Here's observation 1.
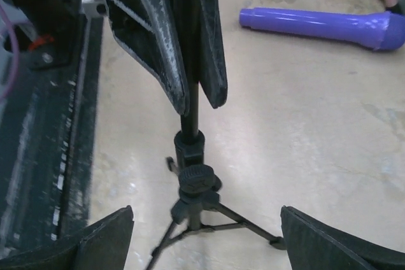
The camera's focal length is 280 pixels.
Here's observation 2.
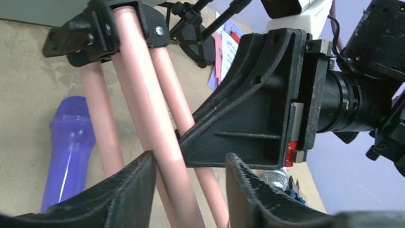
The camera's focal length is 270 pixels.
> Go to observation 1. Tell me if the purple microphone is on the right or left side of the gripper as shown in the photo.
right
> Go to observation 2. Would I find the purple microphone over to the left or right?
left
